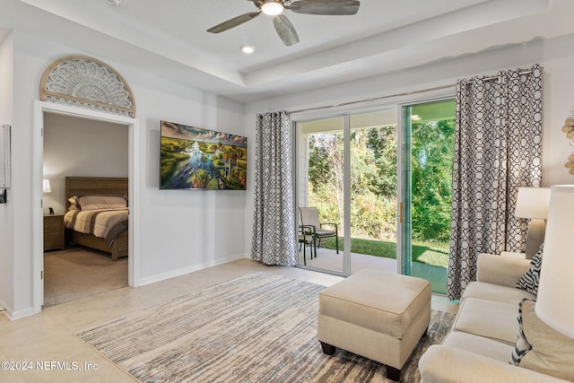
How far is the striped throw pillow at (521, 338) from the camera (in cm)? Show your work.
Opposite edges: (529, 299), (518, 365)
True size ≈ 25.4 cm
Size in the image = √((529 - 518)² + (365 - 299)²) = 67 px
Focal length ≈ 310 px
Distance from the camera = focal length · true size / size in the image = 310 · 25.4 / 67 = 117.5 cm
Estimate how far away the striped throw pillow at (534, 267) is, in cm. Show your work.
Opposite edges: (543, 243), (524, 290)
True size ≈ 36.7 cm
Size in the image = √((543 - 524)² + (290 - 243)²) = 51 px
Distance from the camera = focal length · true size / size in the image = 310 · 36.7 / 51 = 223.1 cm
